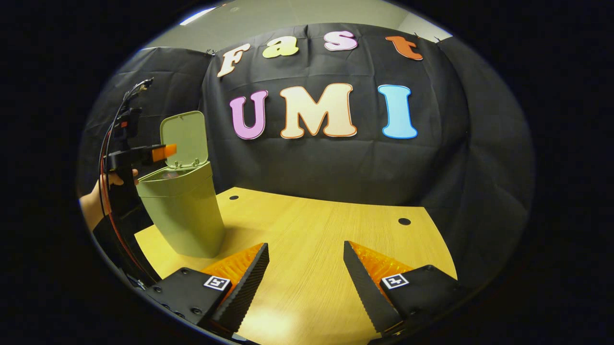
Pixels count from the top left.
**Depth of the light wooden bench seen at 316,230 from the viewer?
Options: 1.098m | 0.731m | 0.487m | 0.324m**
0.487m

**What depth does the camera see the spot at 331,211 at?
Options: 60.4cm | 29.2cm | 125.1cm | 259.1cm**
60.4cm

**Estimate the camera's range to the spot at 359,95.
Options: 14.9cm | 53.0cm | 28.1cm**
53.0cm

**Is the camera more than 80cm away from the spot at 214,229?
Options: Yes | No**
No

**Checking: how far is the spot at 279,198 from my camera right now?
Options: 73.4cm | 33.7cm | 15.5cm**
73.4cm

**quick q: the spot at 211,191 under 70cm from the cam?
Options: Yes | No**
Yes

